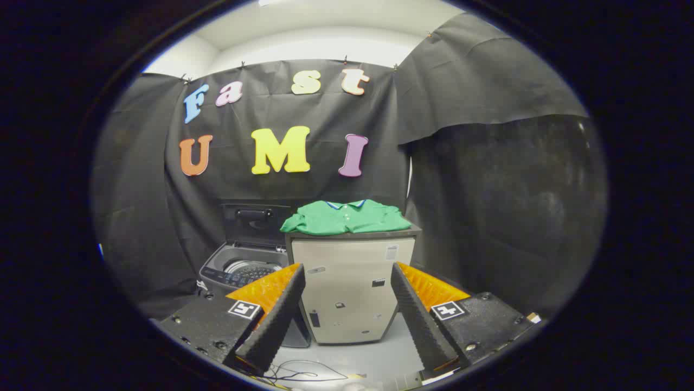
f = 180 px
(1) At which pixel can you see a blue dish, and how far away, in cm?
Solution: I don't see a blue dish.
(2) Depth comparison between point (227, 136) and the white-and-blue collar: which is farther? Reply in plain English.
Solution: For point (227, 136) versus the white-and-blue collar, the deeper object is point (227, 136).
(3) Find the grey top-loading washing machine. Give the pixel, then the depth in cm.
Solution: (244, 269), 71.4 centimetres
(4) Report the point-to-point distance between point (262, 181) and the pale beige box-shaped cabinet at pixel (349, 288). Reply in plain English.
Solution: Measured point to point, point (262, 181) and the pale beige box-shaped cabinet at pixel (349, 288) are 85.7 centimetres apart.
